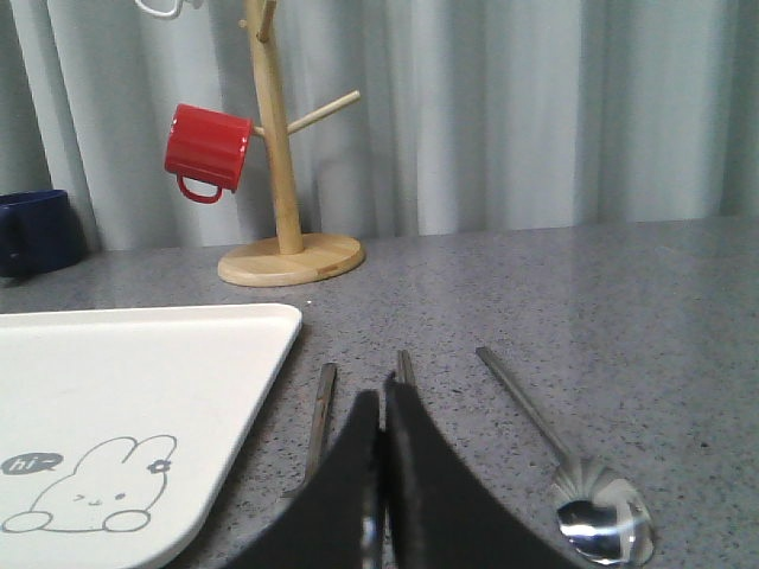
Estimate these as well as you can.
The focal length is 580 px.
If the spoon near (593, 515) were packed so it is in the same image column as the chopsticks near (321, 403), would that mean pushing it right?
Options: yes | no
no
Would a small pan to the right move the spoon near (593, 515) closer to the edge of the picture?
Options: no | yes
no
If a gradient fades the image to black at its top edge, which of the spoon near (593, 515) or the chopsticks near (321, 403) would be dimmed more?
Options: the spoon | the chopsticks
the chopsticks
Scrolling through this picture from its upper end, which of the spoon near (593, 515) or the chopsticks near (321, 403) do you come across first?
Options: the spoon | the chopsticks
the chopsticks
